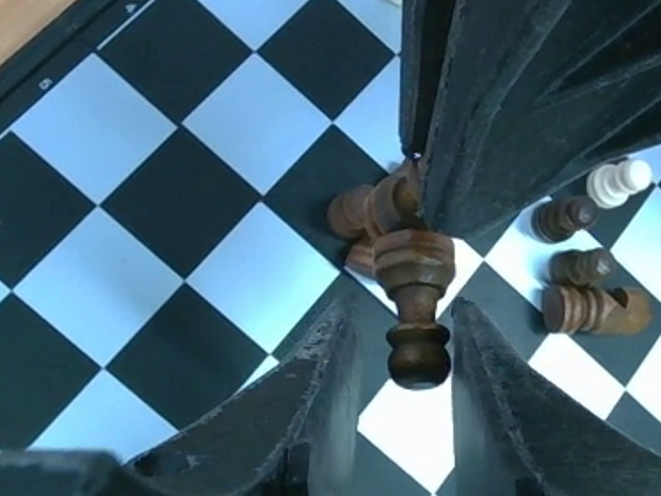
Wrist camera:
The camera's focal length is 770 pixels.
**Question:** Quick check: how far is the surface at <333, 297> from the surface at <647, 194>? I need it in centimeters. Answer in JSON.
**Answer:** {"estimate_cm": 12.9}

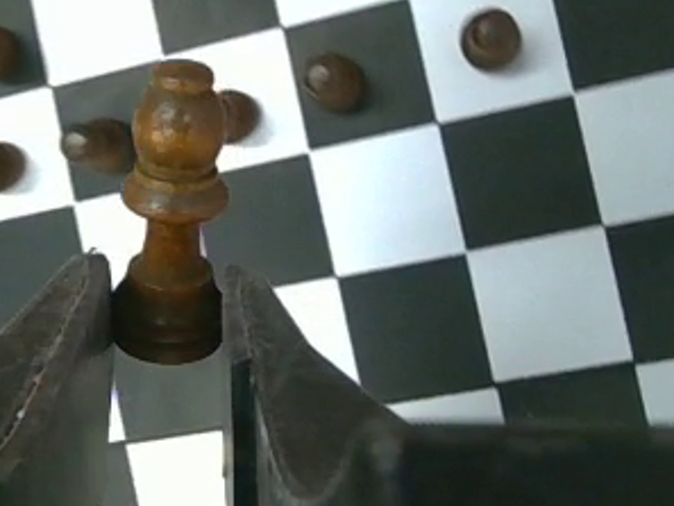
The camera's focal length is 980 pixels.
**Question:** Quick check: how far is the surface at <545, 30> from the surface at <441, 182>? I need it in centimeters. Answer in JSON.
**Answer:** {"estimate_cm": 4.8}

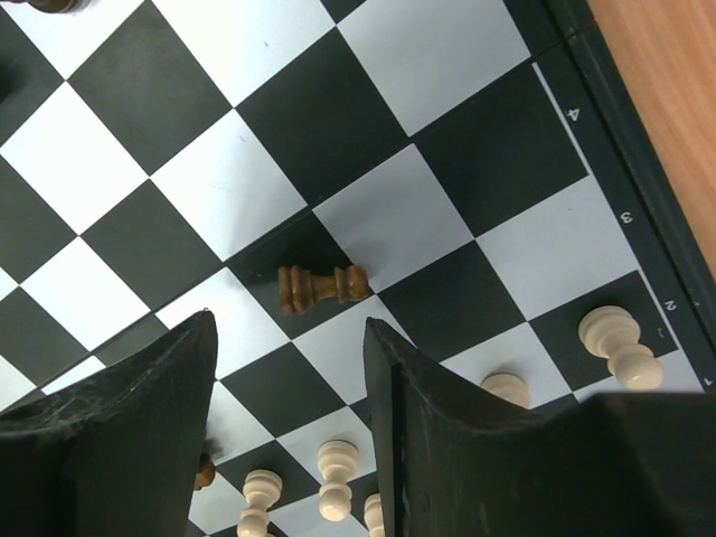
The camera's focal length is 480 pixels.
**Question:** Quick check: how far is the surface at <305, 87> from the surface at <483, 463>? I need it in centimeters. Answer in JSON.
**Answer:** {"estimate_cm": 10.9}

